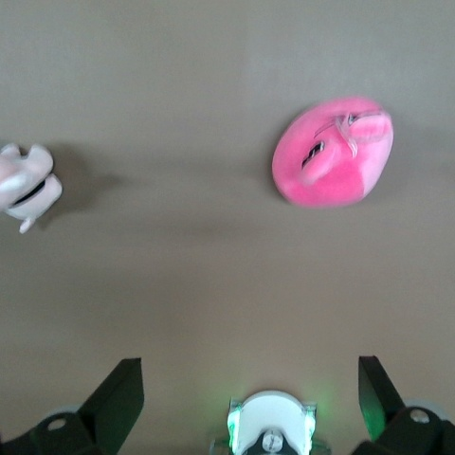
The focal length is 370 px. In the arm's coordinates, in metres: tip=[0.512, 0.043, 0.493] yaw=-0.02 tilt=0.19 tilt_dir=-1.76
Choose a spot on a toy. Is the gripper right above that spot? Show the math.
Toy: at (331, 155)
Where the gripper would land: (274, 178)
Error right in the picture ≈ 0.072 m
Error up in the picture ≈ 0.057 m
Picture right, in the arm's axes = (cos(yaw), sin(yaw)) = (cos(-0.02), sin(-0.02)) = (1.000, -0.020)
Picture up, in the arm's axes = (-sin(yaw), cos(yaw)) = (0.020, 1.000)
Move = error right · picture right + error up · picture up = 0.072 · (1.000, -0.020) + 0.057 · (0.020, 1.000) = (0.073, 0.056) m
New position = tip + move = (0.512, 0.043) + (0.073, 0.056) = (0.585, 0.099) m
Length of the move = √(0.073² + 0.056²) = 0.092 m
Lined up (within 0.02 m)? 0.092 ≥ 0.02, so no
